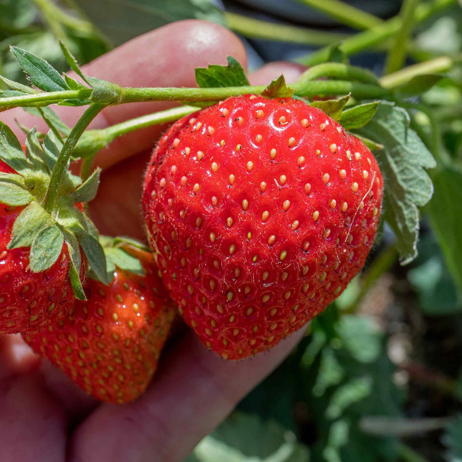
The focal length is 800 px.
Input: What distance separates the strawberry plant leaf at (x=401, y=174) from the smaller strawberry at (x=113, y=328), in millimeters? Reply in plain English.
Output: 56 mm
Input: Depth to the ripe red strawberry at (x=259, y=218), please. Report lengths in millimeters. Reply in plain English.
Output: I'd estimate 120 mm.
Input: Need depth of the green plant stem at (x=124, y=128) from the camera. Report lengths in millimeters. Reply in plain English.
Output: Approximately 133 mm.
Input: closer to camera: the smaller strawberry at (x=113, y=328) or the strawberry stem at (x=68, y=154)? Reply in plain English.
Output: It's the strawberry stem.
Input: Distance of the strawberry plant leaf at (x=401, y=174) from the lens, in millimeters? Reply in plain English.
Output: I'd say 138 mm.
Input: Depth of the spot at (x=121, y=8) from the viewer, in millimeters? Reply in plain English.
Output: Roughly 184 mm.
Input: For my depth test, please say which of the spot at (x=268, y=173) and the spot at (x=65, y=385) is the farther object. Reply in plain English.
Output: That's the spot at (x=65, y=385).
